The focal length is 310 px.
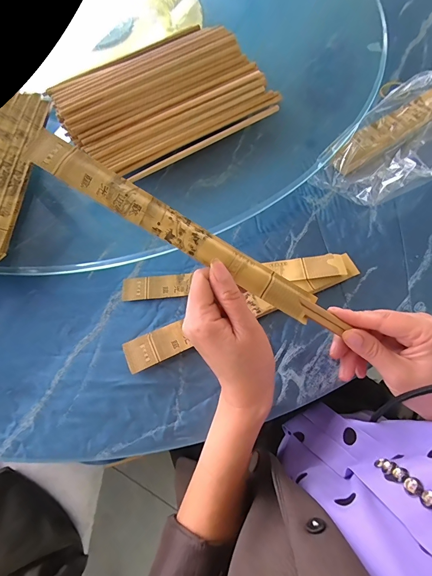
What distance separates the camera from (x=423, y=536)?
18.6 centimetres

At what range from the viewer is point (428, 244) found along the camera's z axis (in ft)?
1.27

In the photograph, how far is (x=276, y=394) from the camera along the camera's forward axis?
0.33 m

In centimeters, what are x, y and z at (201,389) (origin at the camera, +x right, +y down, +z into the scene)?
(-1.6, 11.0, 33.9)

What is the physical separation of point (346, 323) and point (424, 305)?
0.16 meters

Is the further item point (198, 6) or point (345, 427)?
point (198, 6)

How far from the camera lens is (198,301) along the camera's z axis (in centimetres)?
24.6

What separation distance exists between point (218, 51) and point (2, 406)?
20.67 inches

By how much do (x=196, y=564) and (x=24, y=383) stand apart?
0.25 m

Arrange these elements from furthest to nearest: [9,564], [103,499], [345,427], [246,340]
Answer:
[103,499]
[9,564]
[345,427]
[246,340]

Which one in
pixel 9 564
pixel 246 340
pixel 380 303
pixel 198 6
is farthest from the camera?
pixel 198 6

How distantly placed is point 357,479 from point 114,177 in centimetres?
30.6

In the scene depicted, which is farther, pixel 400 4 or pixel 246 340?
pixel 400 4

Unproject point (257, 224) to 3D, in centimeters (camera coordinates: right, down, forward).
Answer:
(5.4, -8.3, 41.1)

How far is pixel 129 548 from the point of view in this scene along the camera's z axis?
0.88 metres

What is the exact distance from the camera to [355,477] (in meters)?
0.25

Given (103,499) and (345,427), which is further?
(103,499)

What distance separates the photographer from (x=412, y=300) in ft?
1.19

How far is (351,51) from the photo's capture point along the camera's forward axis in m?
0.51

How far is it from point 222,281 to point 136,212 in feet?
0.29

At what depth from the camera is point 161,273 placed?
1.275ft

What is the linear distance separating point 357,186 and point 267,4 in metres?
0.43

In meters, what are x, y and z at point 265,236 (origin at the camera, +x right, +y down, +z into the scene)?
(0.064, -0.067, 0.407)
